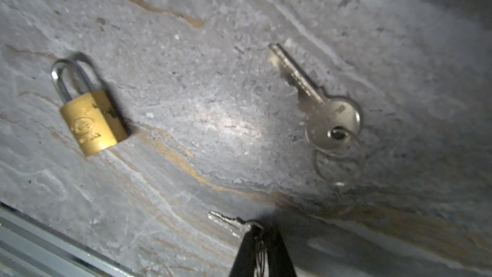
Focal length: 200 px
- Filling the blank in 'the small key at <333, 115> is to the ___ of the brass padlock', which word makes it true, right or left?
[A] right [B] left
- A
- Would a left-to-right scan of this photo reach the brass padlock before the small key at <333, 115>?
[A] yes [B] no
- A
